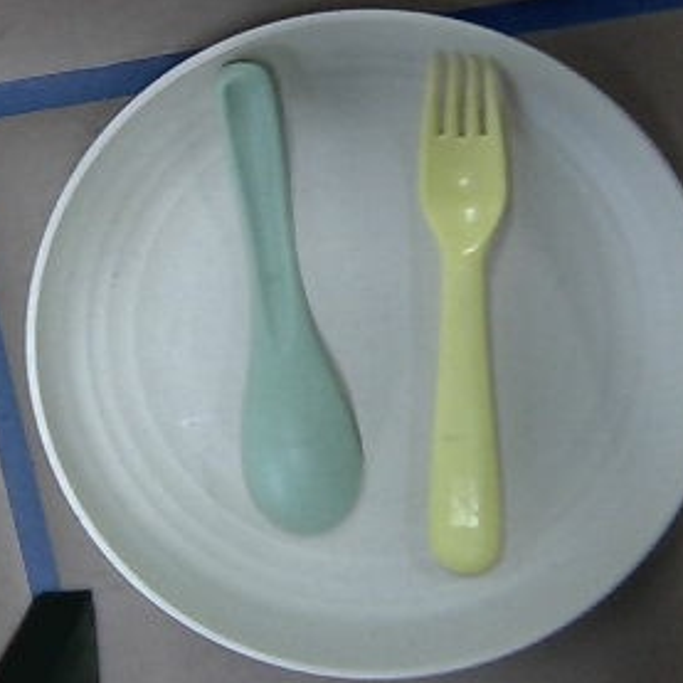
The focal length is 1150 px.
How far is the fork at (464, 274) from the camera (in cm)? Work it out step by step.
Physical span ≈ 16.2 cm
Edges: (464, 57), (464, 575)
Apparent span = 575 - 57 = 518 px
Depth = focal length × physical span / apparent span = 1150 × 16.2 / 518 = 36.0 cm
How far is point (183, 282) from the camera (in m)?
0.35
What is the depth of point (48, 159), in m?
0.35
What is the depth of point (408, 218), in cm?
35.5
